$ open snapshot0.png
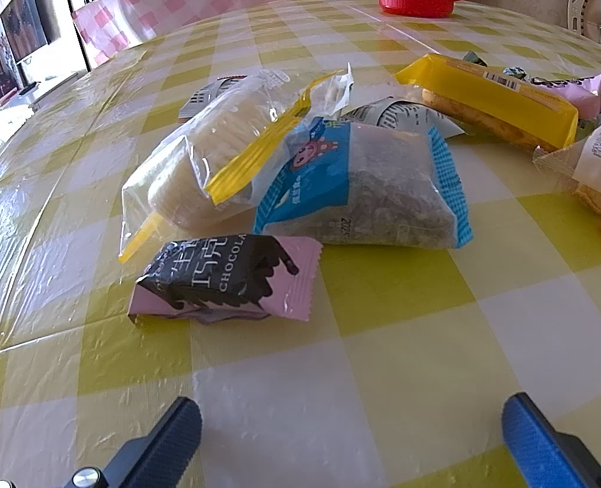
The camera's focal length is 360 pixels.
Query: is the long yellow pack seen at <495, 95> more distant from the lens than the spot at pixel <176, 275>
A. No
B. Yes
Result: B. Yes
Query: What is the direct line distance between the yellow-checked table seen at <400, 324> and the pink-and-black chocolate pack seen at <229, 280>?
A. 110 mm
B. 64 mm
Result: B. 64 mm
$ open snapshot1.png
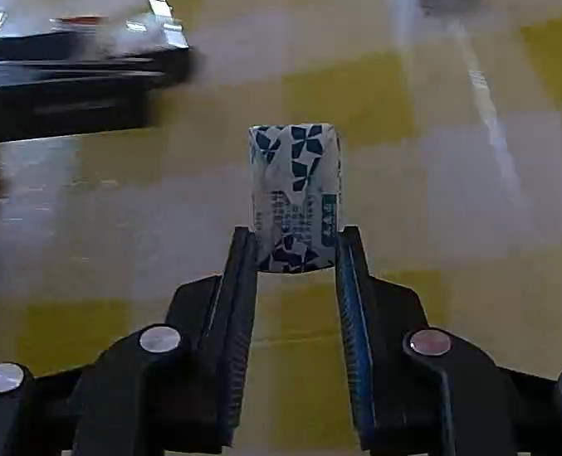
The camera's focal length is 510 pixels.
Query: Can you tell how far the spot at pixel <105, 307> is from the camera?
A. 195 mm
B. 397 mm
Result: A. 195 mm
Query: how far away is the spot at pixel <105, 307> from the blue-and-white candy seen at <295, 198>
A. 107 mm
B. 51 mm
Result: A. 107 mm
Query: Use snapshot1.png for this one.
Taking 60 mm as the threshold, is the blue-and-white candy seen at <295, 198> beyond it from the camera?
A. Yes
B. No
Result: A. Yes
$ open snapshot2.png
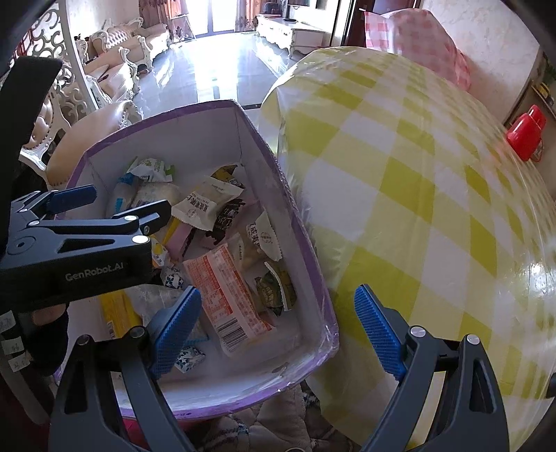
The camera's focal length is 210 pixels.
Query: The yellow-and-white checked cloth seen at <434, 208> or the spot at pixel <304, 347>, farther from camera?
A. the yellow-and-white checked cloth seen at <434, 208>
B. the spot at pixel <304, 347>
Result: B. the spot at pixel <304, 347>
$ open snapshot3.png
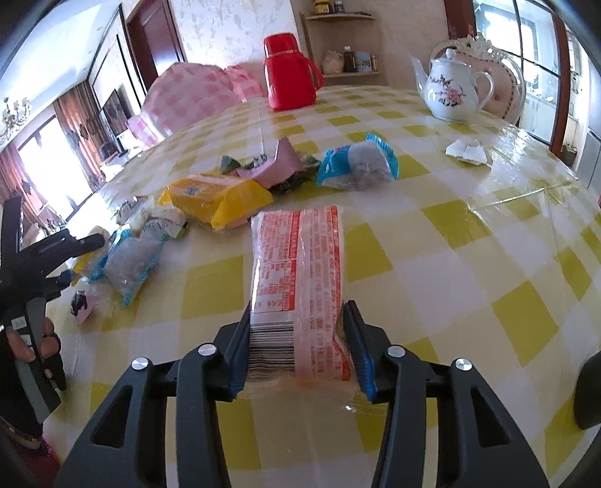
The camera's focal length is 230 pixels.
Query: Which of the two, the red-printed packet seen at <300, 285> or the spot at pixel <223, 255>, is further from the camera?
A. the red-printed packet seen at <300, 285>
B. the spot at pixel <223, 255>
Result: B. the spot at pixel <223, 255>
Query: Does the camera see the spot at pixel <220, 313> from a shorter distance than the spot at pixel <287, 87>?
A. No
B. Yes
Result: B. Yes
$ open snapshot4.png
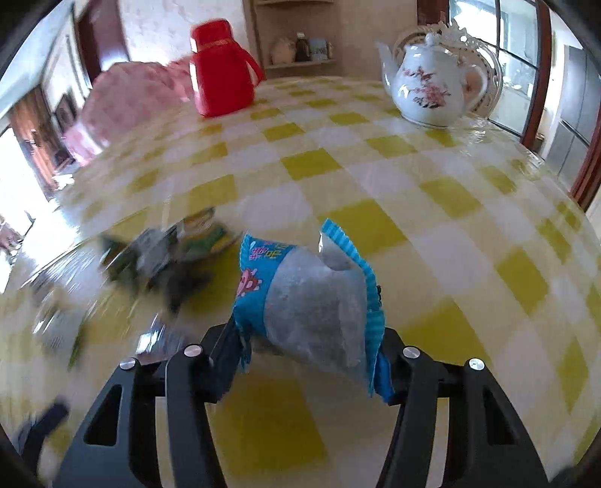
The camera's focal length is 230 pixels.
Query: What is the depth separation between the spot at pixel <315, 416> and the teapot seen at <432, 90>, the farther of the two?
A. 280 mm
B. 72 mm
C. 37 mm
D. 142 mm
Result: D. 142 mm
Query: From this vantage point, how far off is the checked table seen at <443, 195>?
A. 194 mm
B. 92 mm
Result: A. 194 mm
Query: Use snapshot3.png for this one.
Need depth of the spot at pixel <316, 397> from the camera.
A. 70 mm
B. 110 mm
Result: B. 110 mm
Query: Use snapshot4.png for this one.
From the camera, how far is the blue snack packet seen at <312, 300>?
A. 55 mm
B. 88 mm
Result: B. 88 mm
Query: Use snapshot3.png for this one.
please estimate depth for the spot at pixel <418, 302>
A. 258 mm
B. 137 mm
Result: B. 137 mm
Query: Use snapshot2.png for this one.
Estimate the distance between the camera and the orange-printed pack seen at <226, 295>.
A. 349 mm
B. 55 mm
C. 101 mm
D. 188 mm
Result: D. 188 mm
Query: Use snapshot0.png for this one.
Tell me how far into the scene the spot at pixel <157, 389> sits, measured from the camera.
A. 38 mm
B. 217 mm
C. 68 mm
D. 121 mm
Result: D. 121 mm
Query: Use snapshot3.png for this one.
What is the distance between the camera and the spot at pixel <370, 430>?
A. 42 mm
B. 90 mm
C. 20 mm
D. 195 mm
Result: B. 90 mm
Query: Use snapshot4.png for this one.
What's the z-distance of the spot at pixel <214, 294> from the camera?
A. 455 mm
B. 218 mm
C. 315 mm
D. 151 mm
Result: D. 151 mm
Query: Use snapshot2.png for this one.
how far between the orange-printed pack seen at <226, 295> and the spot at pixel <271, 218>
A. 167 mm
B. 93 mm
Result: B. 93 mm
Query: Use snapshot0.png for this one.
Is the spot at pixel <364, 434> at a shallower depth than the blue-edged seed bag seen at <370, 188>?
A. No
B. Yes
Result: B. Yes
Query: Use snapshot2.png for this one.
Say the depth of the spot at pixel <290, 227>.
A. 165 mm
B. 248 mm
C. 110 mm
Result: A. 165 mm
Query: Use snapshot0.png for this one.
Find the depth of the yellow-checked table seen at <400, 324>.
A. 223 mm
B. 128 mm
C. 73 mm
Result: B. 128 mm
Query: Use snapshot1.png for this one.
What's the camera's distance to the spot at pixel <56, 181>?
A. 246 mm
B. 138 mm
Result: A. 246 mm
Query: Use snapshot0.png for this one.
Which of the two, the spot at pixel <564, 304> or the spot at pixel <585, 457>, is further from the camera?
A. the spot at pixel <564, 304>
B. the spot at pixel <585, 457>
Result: A. the spot at pixel <564, 304>
